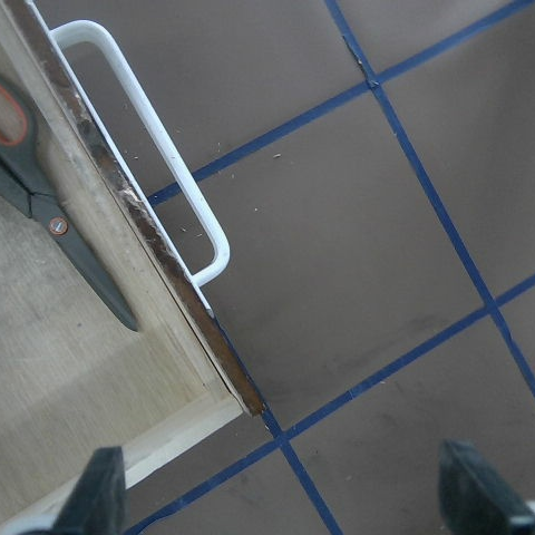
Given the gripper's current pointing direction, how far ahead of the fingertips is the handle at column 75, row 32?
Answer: 14.7 centimeters
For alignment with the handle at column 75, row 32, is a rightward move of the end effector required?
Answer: no
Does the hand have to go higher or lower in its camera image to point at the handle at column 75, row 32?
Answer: up
